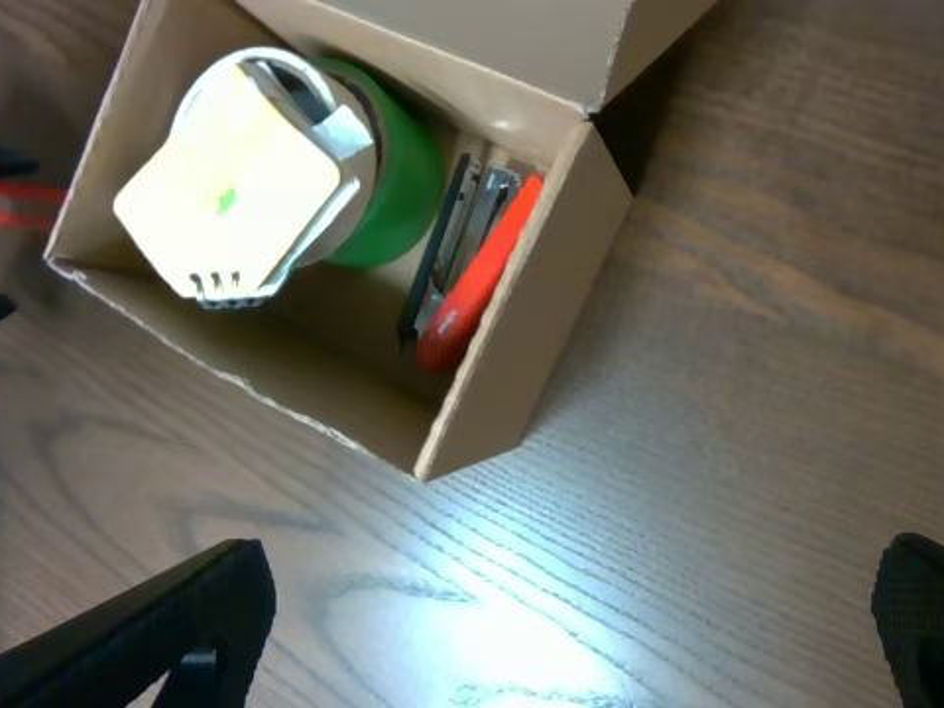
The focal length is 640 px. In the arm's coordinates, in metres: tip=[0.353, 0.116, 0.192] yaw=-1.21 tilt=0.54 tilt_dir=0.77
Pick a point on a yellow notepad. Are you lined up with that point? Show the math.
Yellow notepad: at (217, 203)
Going straight down, the gripper lands at: (674, 454)
Error right in the picture ≈ -0.149 m
Error up in the picture ≈ 0.093 m
Picture right, in the arm's axes = (cos(yaw), sin(yaw)) = (cos(-1.21), sin(-1.21)) = (0.353, -0.936)
Picture up, in the arm's axes = (-sin(yaw), cos(yaw)) = (0.936, 0.353)
Move = error right × picture right + error up × picture up = -0.149 × (0.353, -0.936) + 0.093 × (0.936, 0.353) = (0.034, 0.172) m
New position = tip + move = (0.353, 0.116) + (0.034, 0.172) = (0.387, 0.288) m
Distance to move = √(0.034² + 0.172²) = 0.175 m
Lined up (within 0.02 m)? 0.175 ≥ 0.02, so no
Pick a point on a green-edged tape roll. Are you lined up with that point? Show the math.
Green-edged tape roll: at (402, 209)
Going straight down, the gripper lands at: (674, 454)
Error right in the picture ≈ -0.118 m
Error up in the picture ≈ 0.111 m
Picture right, in the arm's axes = (cos(yaw), sin(yaw)) = (cos(-1.21), sin(-1.21)) = (0.353, -0.936)
Picture up, in the arm's axes = (-sin(yaw), cos(yaw)) = (0.936, 0.353)
Move = error right × picture right + error up × picture up = -0.118 × (0.353, -0.936) + 0.111 × (0.936, 0.353) = (0.062, 0.150) m
New position = tip + move = (0.353, 0.116) + (0.062, 0.150) = (0.415, 0.266) m
Distance to move = √(0.062² + 0.150²) = 0.162 m
Lined up (within 0.02 m)? 0.162 ≥ 0.02, so no
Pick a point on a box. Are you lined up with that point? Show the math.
Box: at (510, 67)
Going straight down, the gripper lands at: (674, 454)
Error right in the picture ≈ -0.044 m
Error up in the picture ≈ 0.134 m
Picture right, in the arm's axes = (cos(yaw), sin(yaw)) = (cos(-1.21), sin(-1.21)) = (0.353, -0.936)
Picture up, in the arm's axes = (-sin(yaw), cos(yaw)) = (0.936, 0.353)
Move = error right × picture right + error up × picture up = -0.044 × (0.353, -0.936) + 0.134 × (0.936, 0.353) = (0.110, 0.088) m
New position = tip + move = (0.353, 0.116) + (0.110, 0.088) = (0.463, 0.204) m
Distance to move = √(0.110² + 0.088²) = 0.141 m
Lined up (within 0.02 m)? 0.141 ≥ 0.02, so no
